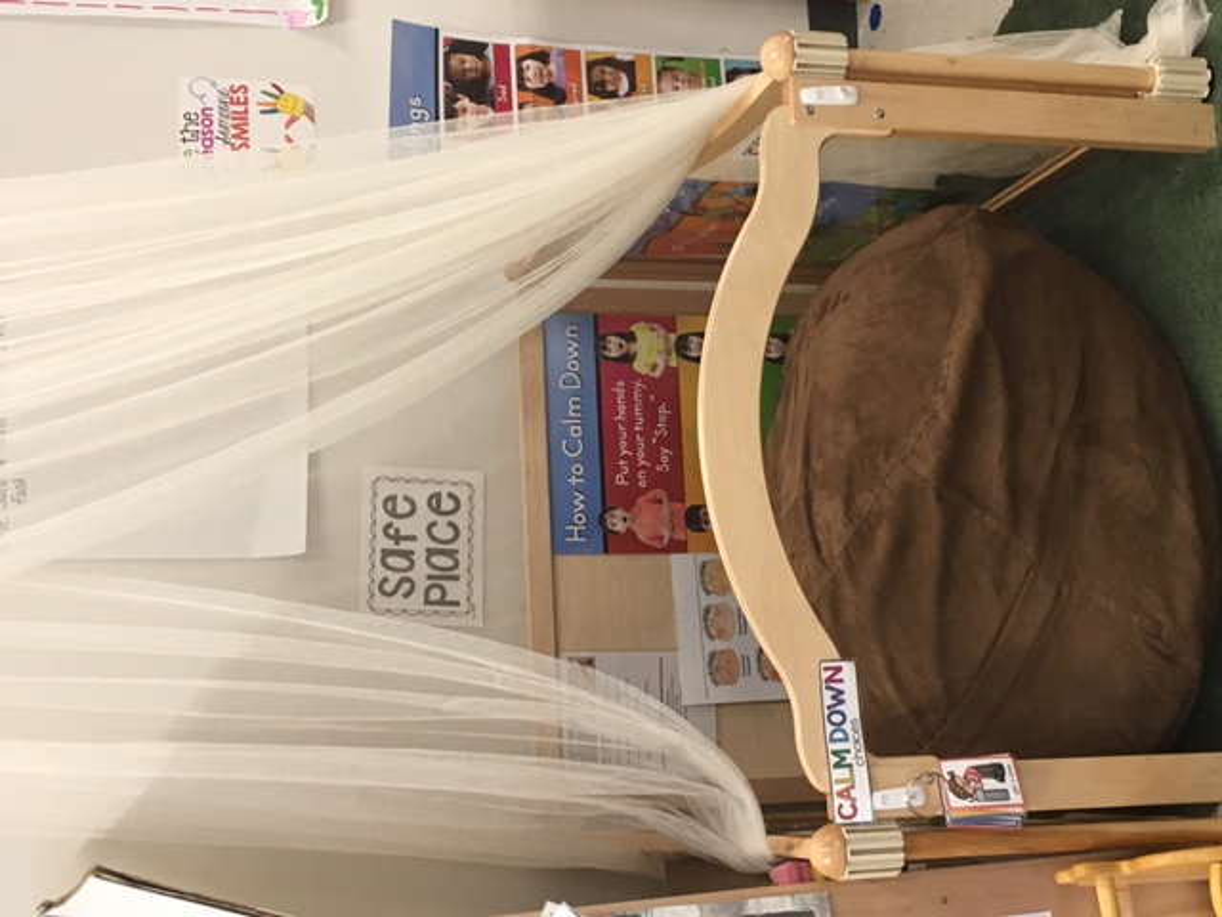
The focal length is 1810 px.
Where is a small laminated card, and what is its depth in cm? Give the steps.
Position in the image: (982, 791)
Edges: (940, 774), (1026, 807)
Apparent span = √((1026 − 940)² + (807 − 774)²) = 92 px
True span ≈ 13.0 cm
Depth = focal length × true span ÷ apparent span = 1810 × 13.0 ÷ 92 = 255.8 cm
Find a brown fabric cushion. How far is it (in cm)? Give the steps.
Position in the image: (997, 495)
Edges: (902, 228), (1085, 751)
Apparent span = √((1085 − 902)² + (751 − 228)²) = 554 px
True span ≈ 88.8 cm
Depth = focal length × true span ÷ apparent span = 1810 × 88.8 ÷ 554 = 290.1 cm
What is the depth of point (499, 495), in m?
3.474
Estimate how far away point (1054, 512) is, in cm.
289.4
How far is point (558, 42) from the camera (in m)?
3.655
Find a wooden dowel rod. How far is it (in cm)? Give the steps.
Position in the image: (999, 73)
Edges: (850, 65), (1152, 81)
Apparent span = √((1152 − 850)² + (81 − 65)²) = 302 px
True span ≈ 47.8 cm
Depth = focal length × true span ÷ apparent span = 1810 × 47.8 ÷ 302 = 286.5 cm
